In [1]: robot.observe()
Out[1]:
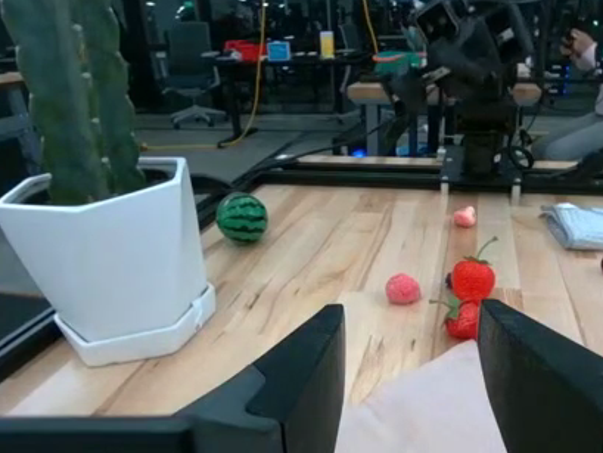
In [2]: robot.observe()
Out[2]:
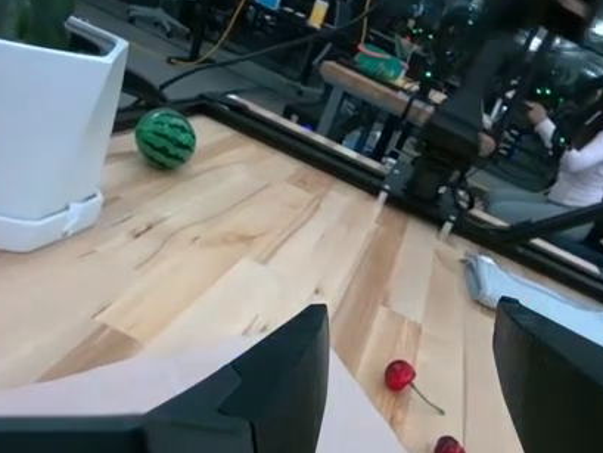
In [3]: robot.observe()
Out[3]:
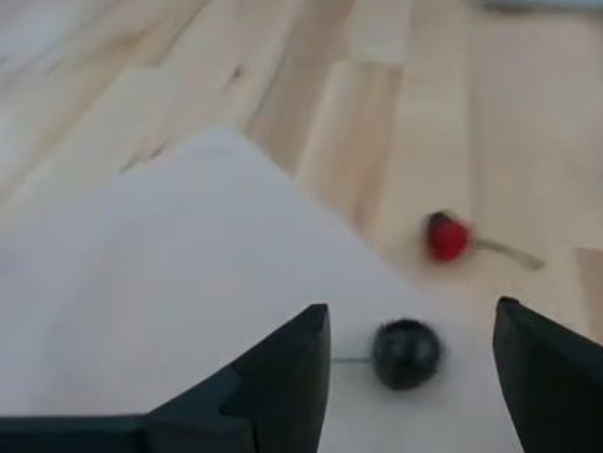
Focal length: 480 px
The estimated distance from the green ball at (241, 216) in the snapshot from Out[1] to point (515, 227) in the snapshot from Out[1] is 34.5 cm.
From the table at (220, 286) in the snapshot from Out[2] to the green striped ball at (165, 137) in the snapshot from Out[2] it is 20.6 cm.
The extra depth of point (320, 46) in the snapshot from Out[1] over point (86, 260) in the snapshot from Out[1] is 323.7 cm.
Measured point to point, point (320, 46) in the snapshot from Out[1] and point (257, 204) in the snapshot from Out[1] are 328.6 cm apart.
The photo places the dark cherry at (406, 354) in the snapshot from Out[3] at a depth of 15.5 cm.
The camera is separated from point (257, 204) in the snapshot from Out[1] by 59.8 cm.
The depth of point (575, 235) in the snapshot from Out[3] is 21.1 cm.
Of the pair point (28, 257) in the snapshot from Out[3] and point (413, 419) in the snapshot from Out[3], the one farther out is point (28, 257) in the snapshot from Out[3].
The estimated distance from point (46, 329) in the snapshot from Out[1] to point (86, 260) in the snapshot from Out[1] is 11.8 cm.
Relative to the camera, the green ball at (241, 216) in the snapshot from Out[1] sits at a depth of 58.6 cm.
